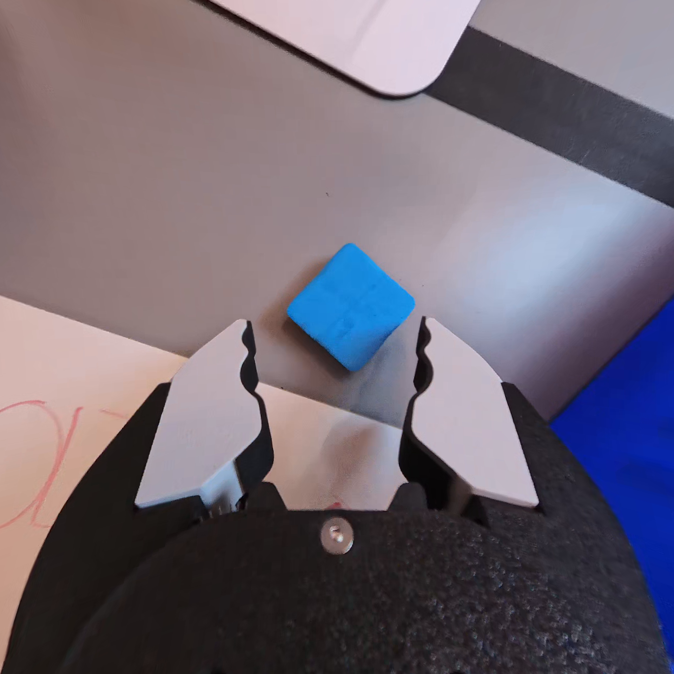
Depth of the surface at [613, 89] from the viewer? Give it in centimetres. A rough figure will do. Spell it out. Seventeen centimetres.
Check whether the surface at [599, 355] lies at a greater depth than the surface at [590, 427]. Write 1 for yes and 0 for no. 1
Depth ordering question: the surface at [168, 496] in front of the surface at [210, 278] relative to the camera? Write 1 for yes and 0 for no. 1
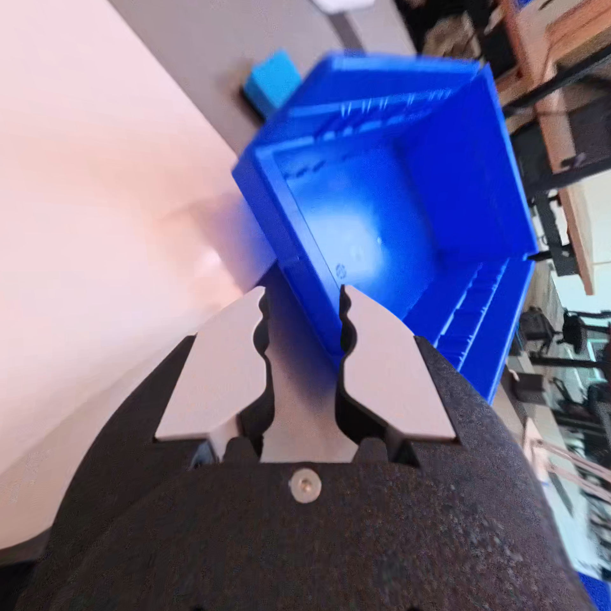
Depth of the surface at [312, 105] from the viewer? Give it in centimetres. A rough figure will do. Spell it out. Thirteen centimetres.
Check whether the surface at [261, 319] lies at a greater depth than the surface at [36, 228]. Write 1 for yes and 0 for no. 0
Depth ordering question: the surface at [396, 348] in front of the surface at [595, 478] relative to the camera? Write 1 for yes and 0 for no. 1
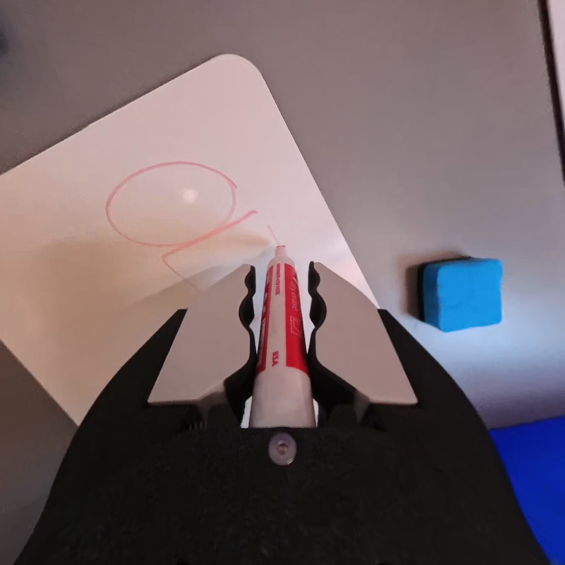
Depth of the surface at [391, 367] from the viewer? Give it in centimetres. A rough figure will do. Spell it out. Seven centimetres.
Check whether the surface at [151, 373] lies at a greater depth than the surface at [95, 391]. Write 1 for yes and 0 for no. 0
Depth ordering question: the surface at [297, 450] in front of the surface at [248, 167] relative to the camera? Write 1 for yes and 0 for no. 1
